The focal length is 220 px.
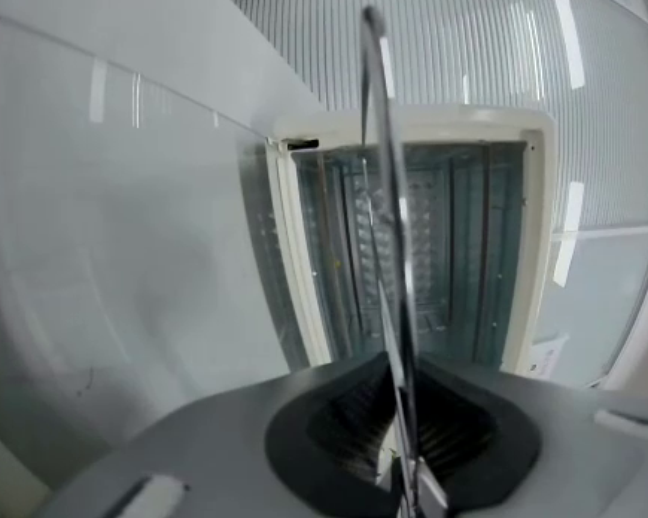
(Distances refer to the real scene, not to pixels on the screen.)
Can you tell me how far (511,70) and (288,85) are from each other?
27.15 inches

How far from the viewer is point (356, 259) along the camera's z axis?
440 mm

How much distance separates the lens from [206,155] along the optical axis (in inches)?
5.40

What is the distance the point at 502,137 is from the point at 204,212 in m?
0.229

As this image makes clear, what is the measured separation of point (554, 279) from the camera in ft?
1.867

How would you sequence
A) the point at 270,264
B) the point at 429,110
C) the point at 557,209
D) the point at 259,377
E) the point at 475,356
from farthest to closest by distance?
the point at 557,209, the point at 475,356, the point at 270,264, the point at 259,377, the point at 429,110

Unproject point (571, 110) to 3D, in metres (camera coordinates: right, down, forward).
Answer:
(0.772, -0.496, 0.348)

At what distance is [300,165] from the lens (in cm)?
19.8

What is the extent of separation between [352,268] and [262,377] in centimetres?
28.5

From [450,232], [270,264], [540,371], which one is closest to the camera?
[270,264]

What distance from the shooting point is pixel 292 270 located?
0.193 meters

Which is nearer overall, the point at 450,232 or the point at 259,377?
the point at 259,377

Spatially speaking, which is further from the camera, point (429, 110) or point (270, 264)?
point (270, 264)

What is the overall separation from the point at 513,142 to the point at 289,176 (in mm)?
195

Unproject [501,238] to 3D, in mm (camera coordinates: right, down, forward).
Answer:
(186, -20, 188)

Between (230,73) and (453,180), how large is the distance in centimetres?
33.4

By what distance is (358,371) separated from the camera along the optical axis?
0.088m

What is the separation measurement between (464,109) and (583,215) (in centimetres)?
88.0

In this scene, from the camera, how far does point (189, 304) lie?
127mm

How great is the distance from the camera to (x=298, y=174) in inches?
7.74

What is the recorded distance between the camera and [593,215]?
437 mm

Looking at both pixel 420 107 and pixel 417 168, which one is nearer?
pixel 420 107

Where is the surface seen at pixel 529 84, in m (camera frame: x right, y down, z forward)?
(0.587, -0.545, 0.372)
